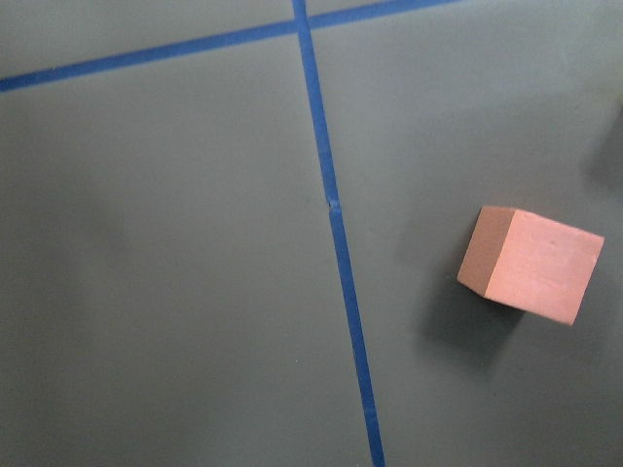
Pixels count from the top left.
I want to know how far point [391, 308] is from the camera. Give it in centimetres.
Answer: about 35.0 centimetres
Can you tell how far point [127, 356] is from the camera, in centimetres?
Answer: about 35.6 centimetres
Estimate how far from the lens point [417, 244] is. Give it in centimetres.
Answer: about 34.5 centimetres
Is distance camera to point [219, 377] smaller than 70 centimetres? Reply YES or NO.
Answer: YES
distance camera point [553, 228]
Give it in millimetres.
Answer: about 286 millimetres
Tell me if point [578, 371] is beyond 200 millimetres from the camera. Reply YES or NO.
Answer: YES
